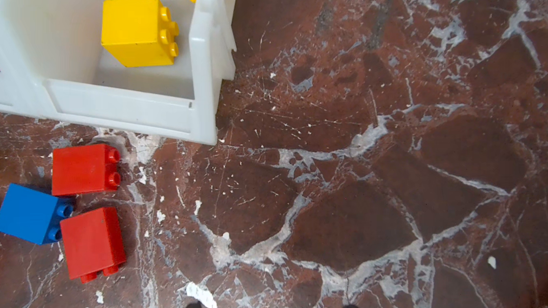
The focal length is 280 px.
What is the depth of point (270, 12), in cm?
22.3
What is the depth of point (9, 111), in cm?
18.9
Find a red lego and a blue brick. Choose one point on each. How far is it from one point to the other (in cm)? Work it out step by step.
Red lego: pixel (89, 231), depth ≈ 19.0 cm
Blue brick: pixel (32, 212), depth ≈ 19.4 cm
Difference across the image ≈ 4.4 cm
Depth difference = 19.4 − 19.0 = 0.4 cm
Distance = √(difference across the image² + depth difference²) = √(4.4² + 0.4²) = 4.4 cm
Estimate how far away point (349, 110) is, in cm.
20.9
